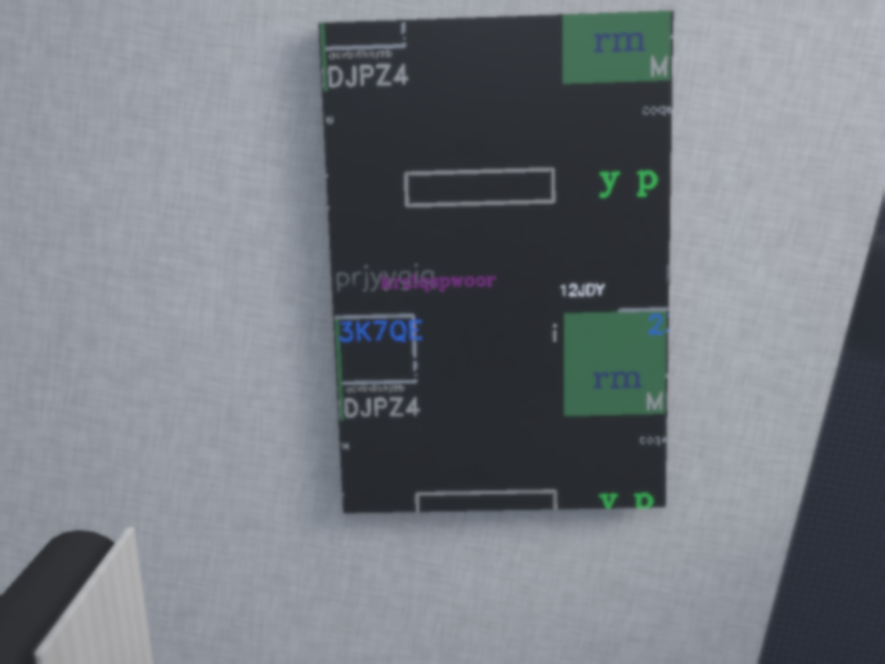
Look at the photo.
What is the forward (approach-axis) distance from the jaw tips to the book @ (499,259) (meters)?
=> Along the tool axis, the book @ (499,259) sits beyond the tool tip by 0.290 meters.
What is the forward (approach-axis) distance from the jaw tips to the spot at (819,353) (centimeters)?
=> In the gripper's forward direction, the gap from the tips to the spot at (819,353) measures 29.7 centimeters.
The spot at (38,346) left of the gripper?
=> Yes
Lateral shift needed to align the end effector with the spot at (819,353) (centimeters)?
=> Centering the tool tip on the spot at (819,353) calls for a sideways translation of 16.1 centimeters right.
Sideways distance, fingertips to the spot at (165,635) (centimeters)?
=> The sideways correction needed to align the end effector with the spot at (165,635) is 15.3 centimeters left.
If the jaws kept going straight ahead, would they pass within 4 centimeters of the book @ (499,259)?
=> Yes
